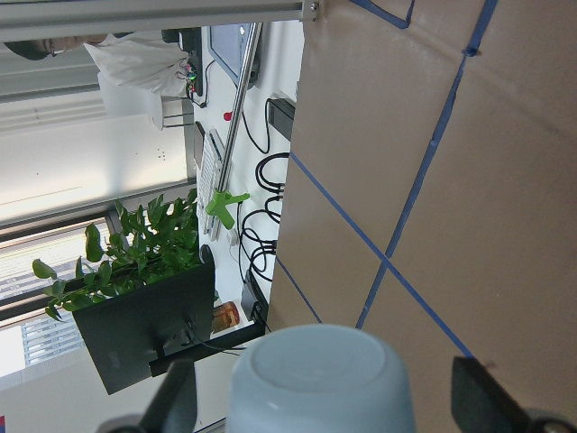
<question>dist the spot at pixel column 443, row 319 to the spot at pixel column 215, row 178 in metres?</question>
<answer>I'd say 0.831 m.</answer>
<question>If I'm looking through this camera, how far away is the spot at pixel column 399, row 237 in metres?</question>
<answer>Depth: 0.471 m.</answer>
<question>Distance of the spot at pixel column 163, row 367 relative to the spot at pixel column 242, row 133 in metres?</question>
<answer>About 0.627 m, straight-line.</answer>
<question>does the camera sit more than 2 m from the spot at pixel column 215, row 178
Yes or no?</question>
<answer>No</answer>
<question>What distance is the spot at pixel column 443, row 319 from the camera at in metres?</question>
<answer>It's roughly 0.445 m from the lens.</answer>
